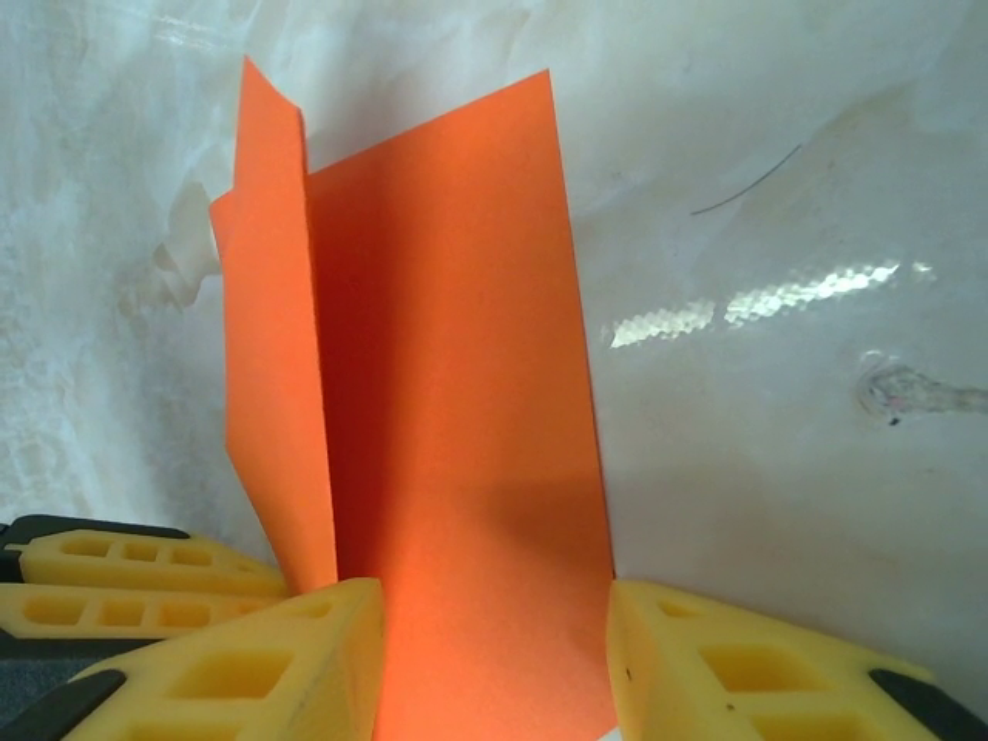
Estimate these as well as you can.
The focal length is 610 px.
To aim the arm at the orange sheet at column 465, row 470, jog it 0.6 centimetres left and 1.1 centimetres up.
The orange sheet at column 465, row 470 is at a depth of 10.8 centimetres.
